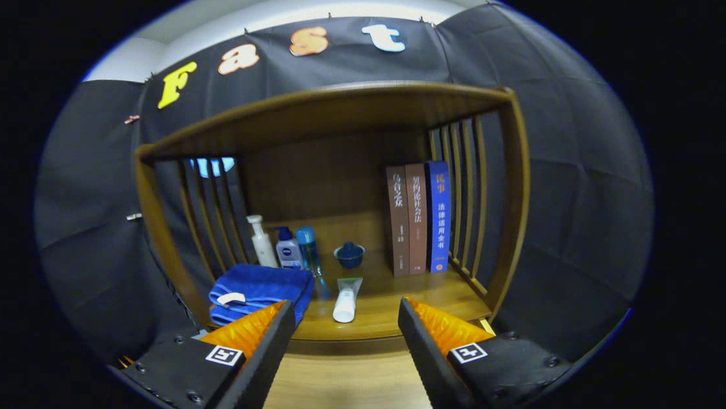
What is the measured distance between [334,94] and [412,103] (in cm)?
11.7

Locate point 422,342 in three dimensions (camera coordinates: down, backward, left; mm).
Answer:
(76, -80, -31)

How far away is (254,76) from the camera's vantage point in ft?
2.42

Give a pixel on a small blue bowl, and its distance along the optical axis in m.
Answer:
(350, 254), 0.489 m

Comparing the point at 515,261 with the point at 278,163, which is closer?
the point at 515,261

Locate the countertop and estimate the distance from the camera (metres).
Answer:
[394, 300], 0.365 metres

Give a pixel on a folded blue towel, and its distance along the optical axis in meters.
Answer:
(261,291), 0.326 meters

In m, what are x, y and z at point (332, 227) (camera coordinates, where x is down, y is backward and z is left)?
(0.075, -0.601, 0.086)

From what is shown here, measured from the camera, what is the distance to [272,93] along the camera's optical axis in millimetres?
781

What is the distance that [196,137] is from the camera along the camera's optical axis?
22.1 centimetres

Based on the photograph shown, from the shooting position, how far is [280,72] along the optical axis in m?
0.76

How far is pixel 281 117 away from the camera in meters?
0.25

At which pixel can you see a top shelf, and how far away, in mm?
(330, 106), 243 mm

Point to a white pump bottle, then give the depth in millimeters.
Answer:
(262, 240), 465 millimeters

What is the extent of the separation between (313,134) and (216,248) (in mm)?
371

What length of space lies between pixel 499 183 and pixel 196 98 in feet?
5.00

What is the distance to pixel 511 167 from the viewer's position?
22.5 cm

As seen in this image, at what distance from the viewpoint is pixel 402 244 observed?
42.5cm

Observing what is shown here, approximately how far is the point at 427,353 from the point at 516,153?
0.27 meters

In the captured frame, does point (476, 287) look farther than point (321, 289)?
No

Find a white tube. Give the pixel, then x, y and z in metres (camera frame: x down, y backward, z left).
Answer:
[345,301], at (0.197, -0.342, 0.028)

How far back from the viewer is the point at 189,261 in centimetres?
90.4

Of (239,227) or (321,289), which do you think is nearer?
(321,289)
